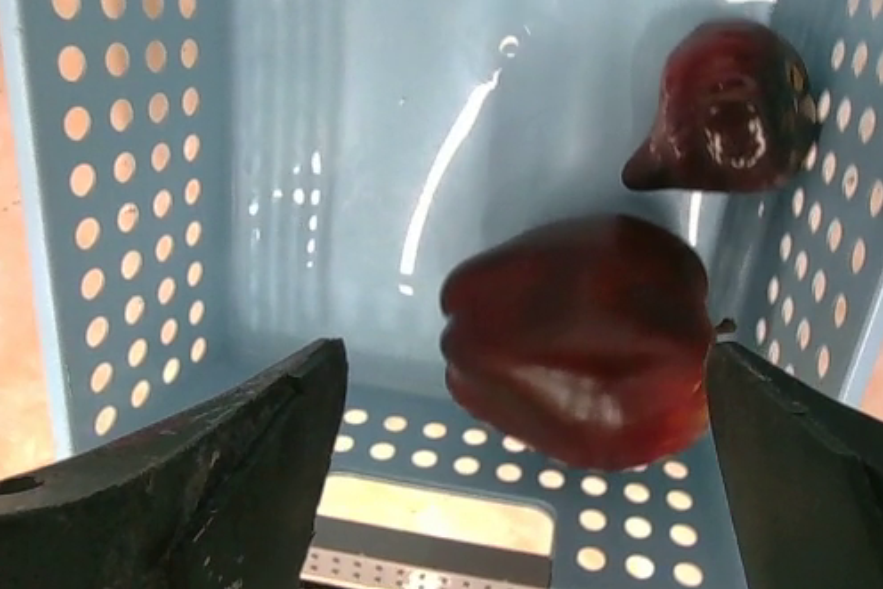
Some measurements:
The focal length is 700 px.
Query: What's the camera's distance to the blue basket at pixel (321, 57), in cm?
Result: 23 centimeters
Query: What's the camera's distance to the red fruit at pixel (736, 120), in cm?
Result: 18 centimeters
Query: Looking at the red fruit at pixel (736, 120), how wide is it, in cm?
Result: 4 centimeters
